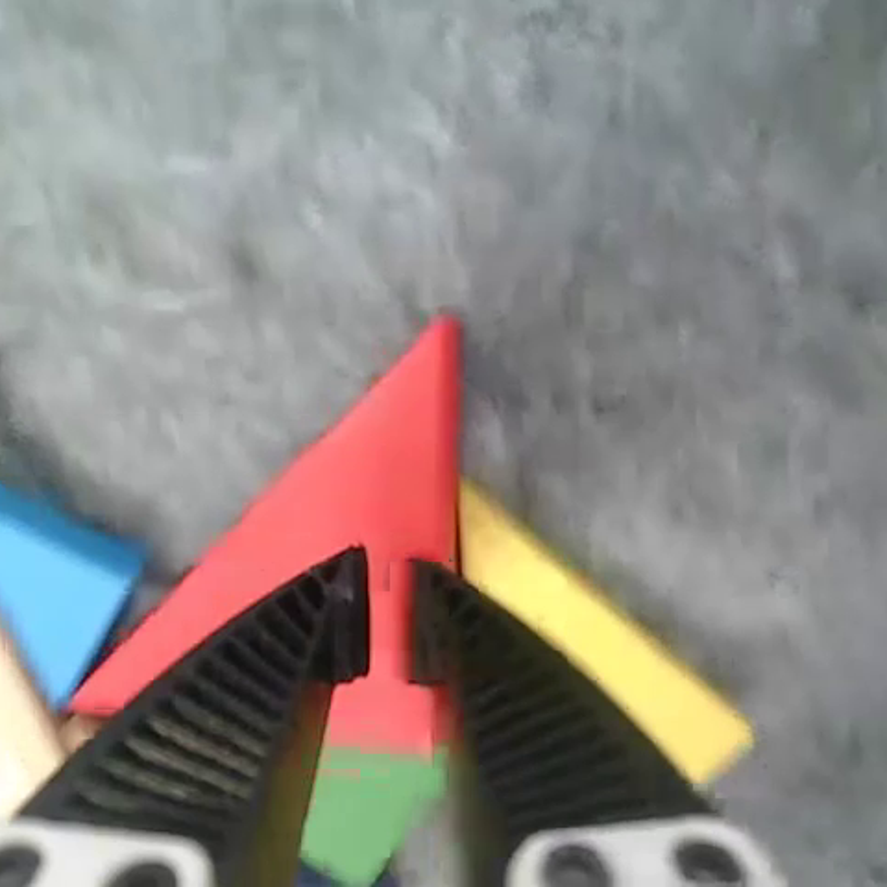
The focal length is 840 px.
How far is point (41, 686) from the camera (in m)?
0.15
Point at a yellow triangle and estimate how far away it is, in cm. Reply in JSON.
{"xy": [680, 712], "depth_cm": 14.9}
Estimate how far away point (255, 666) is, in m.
0.10
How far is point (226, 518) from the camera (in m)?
0.15
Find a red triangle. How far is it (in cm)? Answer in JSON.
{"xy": [372, 485], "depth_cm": 14.1}
